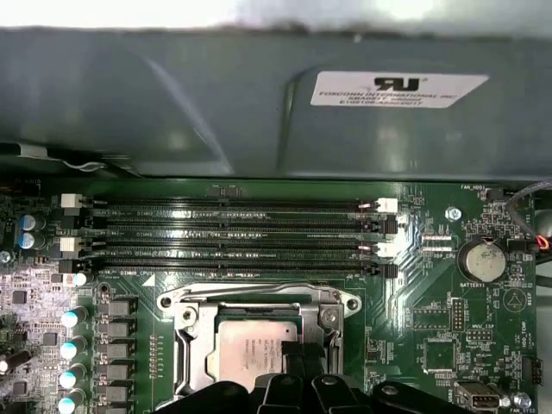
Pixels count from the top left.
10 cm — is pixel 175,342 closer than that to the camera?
No.
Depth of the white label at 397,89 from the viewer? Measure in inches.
2.6 in.
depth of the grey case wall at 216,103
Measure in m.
0.076 m.
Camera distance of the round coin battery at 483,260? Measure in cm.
16.9 cm.
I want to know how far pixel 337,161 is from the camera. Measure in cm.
13.2 cm.
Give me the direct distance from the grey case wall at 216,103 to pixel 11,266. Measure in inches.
6.5 in.
